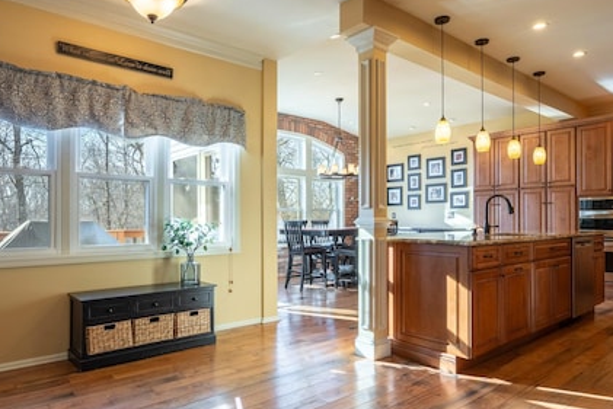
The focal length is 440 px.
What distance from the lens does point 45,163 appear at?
336 cm

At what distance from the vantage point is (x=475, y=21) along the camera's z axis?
3960 mm

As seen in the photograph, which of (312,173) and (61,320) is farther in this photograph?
(312,173)

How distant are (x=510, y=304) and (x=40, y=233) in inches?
144

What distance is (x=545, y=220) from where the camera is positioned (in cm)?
661

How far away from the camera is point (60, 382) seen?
286cm

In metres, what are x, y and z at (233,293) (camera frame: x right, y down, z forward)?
(-0.73, 0.89, 4.34)

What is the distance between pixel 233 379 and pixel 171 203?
179 cm

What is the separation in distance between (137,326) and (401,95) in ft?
16.1

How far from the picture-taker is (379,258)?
11.4ft

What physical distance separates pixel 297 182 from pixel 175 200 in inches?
173

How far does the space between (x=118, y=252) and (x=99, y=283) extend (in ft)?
0.93

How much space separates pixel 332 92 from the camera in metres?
6.51

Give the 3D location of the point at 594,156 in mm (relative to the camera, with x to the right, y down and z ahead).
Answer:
(4007, -661, 6180)

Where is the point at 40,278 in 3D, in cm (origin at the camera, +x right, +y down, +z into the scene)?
(-199, 56, 324)

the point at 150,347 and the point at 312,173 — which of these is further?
the point at 312,173

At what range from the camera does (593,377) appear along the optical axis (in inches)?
116

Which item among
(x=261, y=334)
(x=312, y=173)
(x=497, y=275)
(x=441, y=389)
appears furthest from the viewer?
(x=312, y=173)

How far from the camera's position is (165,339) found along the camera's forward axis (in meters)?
3.47

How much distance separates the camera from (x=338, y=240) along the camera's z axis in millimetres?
6899

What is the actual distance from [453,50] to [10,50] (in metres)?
3.72

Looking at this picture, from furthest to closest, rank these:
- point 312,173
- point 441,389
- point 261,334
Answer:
point 312,173 > point 261,334 > point 441,389

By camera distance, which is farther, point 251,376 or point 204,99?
point 204,99
